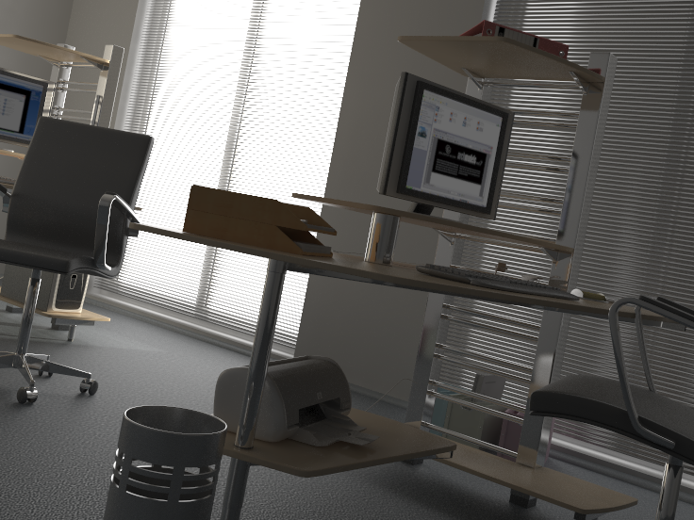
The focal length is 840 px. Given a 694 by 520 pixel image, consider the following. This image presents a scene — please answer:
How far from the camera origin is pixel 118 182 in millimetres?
3412

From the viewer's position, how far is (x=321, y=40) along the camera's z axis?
16.4ft

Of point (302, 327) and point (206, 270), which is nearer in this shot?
point (302, 327)

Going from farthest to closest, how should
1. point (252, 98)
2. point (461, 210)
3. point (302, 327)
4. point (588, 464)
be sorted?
point (252, 98)
point (302, 327)
point (588, 464)
point (461, 210)

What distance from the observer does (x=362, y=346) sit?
4.37 metres

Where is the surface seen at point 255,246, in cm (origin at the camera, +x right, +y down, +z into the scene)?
(-21, -3, 195)

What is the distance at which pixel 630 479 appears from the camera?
3.44 metres

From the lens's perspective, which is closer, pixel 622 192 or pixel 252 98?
pixel 622 192

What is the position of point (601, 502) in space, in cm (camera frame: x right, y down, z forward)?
(77, 73, 254)

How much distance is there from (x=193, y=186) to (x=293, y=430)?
633 millimetres

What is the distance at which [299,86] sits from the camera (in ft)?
16.6

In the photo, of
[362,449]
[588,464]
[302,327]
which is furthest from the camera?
[302,327]

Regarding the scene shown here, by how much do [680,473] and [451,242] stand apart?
4.43 ft

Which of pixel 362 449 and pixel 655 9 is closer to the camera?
pixel 362 449

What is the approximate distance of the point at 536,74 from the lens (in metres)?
2.85

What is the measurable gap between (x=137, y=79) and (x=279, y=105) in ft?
4.36

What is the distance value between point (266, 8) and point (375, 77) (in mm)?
1234

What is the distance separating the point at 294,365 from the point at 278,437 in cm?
27

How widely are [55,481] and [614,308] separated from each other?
5.05 ft

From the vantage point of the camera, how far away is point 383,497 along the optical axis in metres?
2.67

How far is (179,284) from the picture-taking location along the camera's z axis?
17.6ft

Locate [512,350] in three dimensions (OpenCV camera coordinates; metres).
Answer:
(0.78, 0.43, 3.92)

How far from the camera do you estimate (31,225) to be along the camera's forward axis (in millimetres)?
3410
